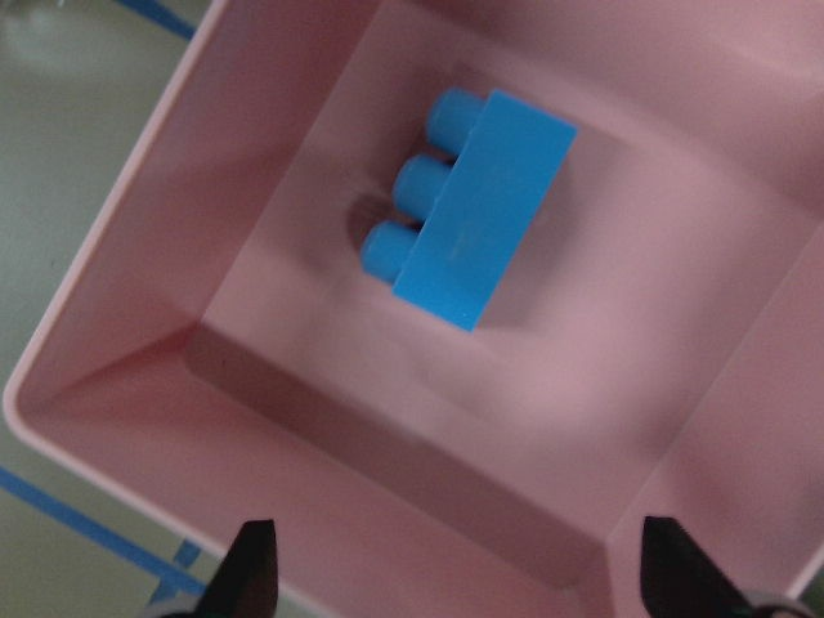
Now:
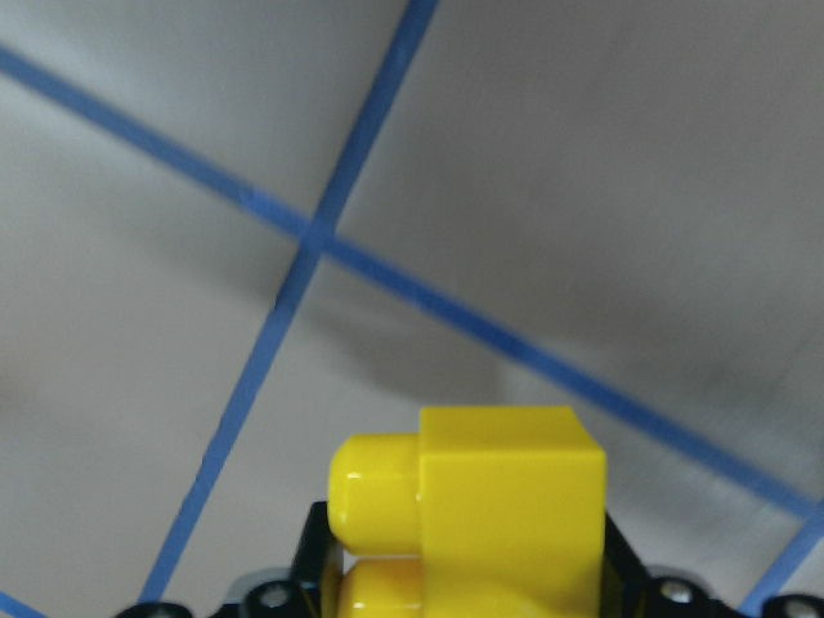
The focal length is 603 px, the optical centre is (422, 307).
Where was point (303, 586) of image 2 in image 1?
on the gripper
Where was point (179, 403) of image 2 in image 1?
out of view
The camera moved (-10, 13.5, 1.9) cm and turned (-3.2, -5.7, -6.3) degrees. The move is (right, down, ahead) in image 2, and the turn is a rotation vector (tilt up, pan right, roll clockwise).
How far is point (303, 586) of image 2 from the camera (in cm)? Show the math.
Match in image 1: it moves with the camera, so can't triangulate
Estimated depth ≈ 11.7 cm
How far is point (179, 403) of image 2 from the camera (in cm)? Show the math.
Match in image 1: out of view, so can't triangulate
Estimated depth ≈ 26.2 cm
